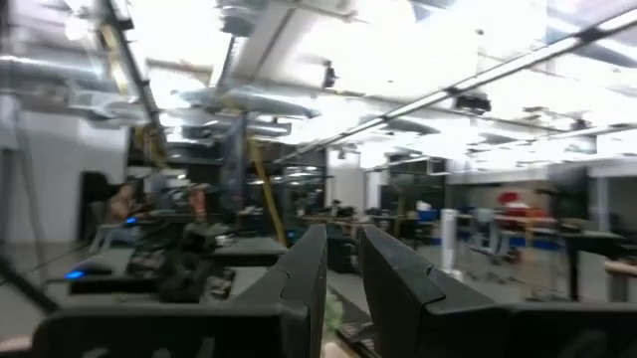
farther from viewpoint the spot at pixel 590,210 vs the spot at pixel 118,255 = spot at pixel 590,210
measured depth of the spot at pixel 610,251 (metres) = 2.39
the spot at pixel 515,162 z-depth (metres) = 5.30
